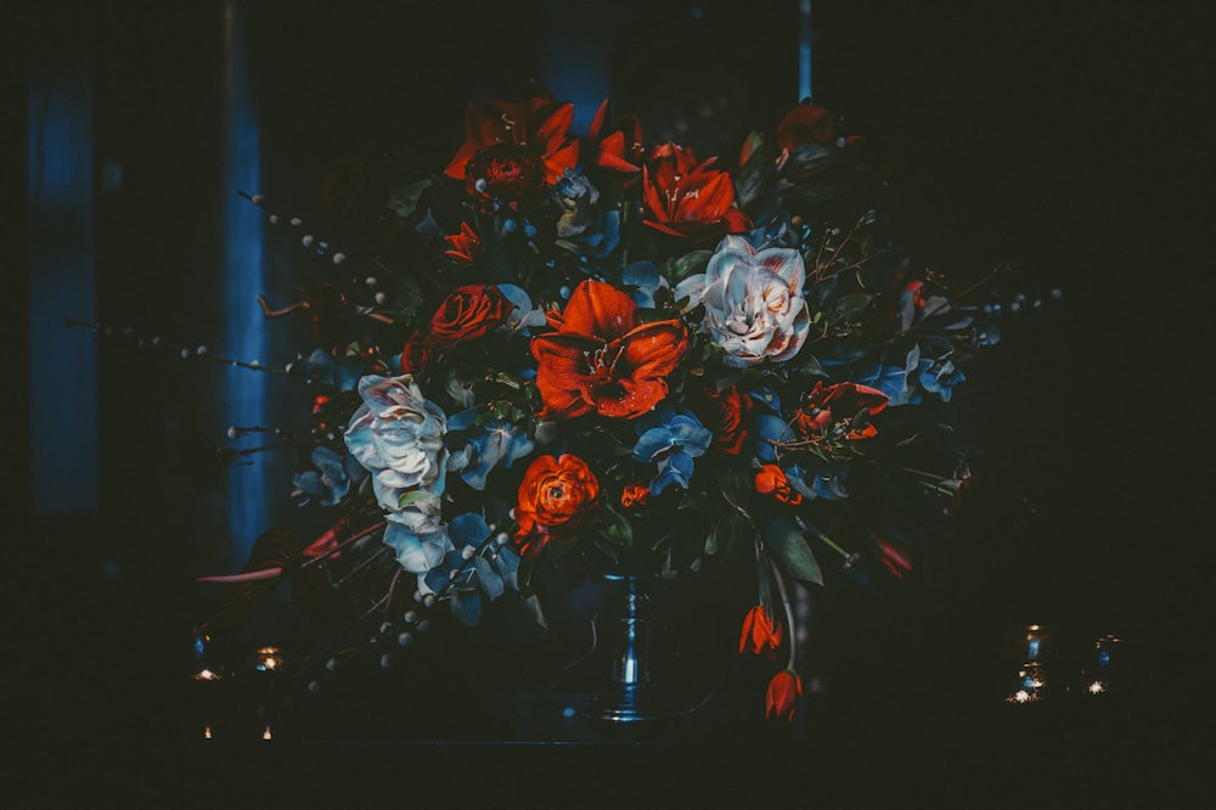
the vase distance from viewpoint (centimeters) ... 122.9
the surface at (1008,391) vs the surface at (829,251) farther ... surface at (1008,391)
the flower bouquet at (611,380) → the vase at (628,663) length (centimeters) ... 32.4
camera depth of the flower bouquet (centimeters) ... 105.3
the blue flower at (670,445) depth (from camera) (centimeters) ... 106.4
the white flower at (398,439) distance from lens (centimeters) ... 108.6
the surface at (1008,391) to the white flower at (398,439) dist (centimeters) ... 79.0
